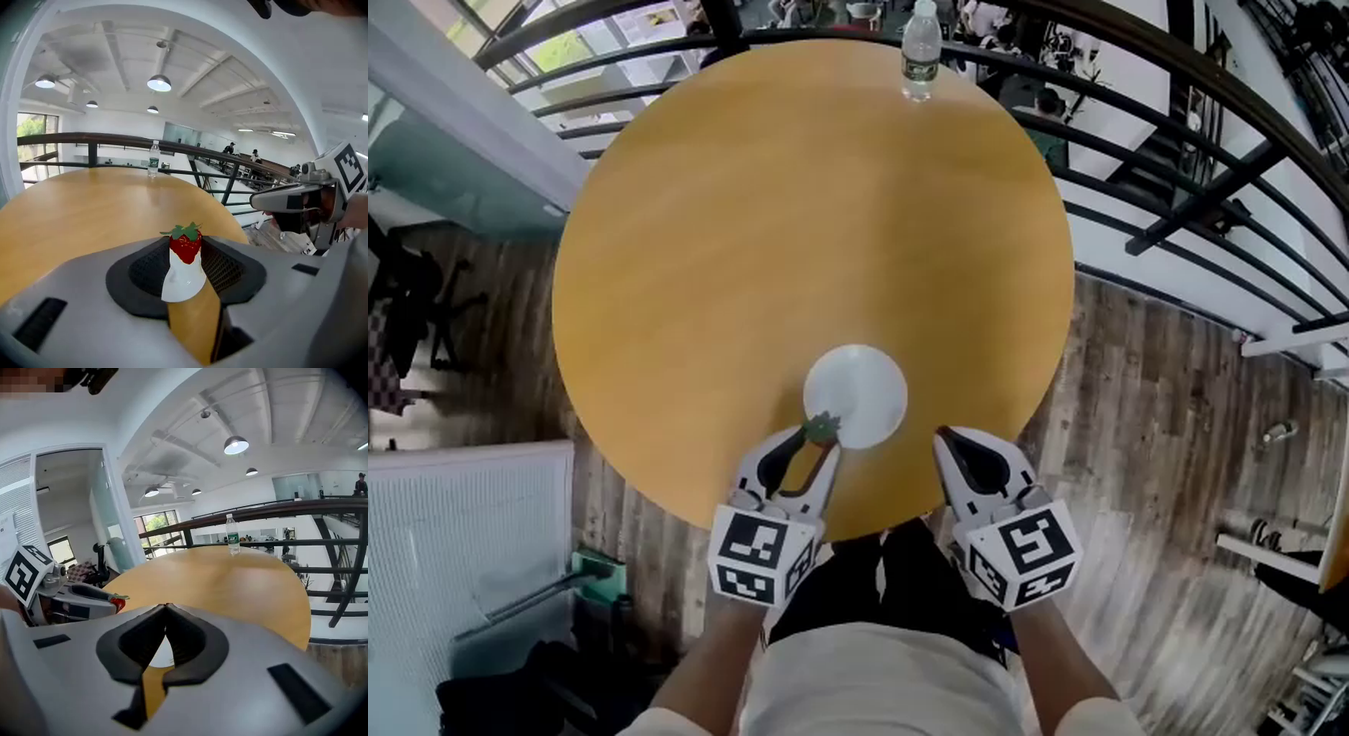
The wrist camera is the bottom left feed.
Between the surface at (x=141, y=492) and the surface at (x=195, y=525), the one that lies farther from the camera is the surface at (x=141, y=492).
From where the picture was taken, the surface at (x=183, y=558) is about 0.77 m away.
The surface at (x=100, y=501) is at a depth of 1.38 m.
